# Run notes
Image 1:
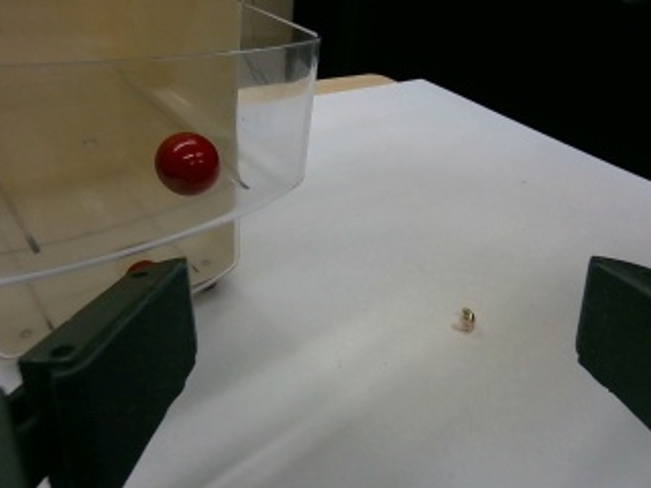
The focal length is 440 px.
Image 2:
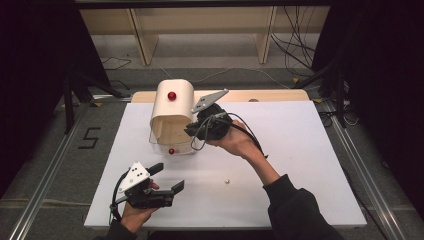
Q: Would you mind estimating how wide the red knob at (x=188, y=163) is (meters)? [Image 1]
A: around 0.016 m
